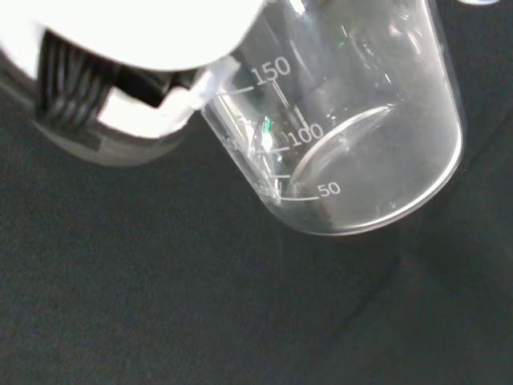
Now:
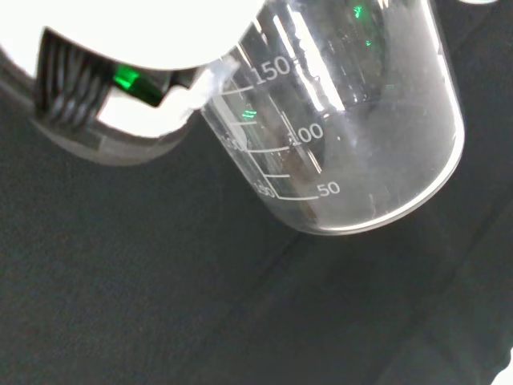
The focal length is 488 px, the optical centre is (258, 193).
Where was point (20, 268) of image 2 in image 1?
[58, 314]
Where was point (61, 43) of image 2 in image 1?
[61, 44]
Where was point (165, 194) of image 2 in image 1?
[204, 237]
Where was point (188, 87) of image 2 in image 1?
[189, 88]
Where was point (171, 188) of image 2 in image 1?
[210, 231]
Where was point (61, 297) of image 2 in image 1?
[99, 346]
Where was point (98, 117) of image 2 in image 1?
[98, 118]
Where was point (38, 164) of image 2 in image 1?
[76, 206]
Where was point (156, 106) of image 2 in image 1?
[157, 107]
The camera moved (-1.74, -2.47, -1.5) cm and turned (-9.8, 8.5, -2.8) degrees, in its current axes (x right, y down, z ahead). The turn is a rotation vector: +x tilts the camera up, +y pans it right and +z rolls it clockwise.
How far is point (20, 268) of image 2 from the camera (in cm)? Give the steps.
Match in image 1: (58, 314)
Lens distortion: small
With the camera's turn undone = (58, 314) rotated by (9.8, -8.5, 2.8) degrees = (-30, 222)
Parallax in x = -30 − 20 = -50 px
Pixels from centre = -30 − 258 = -288 px
Depth = (focal length × move right − pixels from centre × move ahead) ÷ parallax = (488 × (-1.74) − (-288) × (-1.5)) ÷ (-50) = (-849.12 − 432) ÷ (-50) = -1281.12 ÷ (-50) = 25.6 cm
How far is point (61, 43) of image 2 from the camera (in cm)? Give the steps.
Match in image 1: (61, 44)
Lens distortion: small
With the camera's turn undone = (61, 44) rotated by (9.8, -8.5, 2.8) degrees = (-38, -83)
Parallax in y = -83 − 43 = -126 px
Pixels from centre = -83 − 193 = -276 px
Depth = (focal length × move down − pixels from centre × move ahead) ÷ parallax = (488 × (-2.47) − (-276) × (-1.5)) ÷ (-126) = (-1205.36 − 414) ÷ (-126) = -1619.36 ÷ (-126) = 12.9 cm
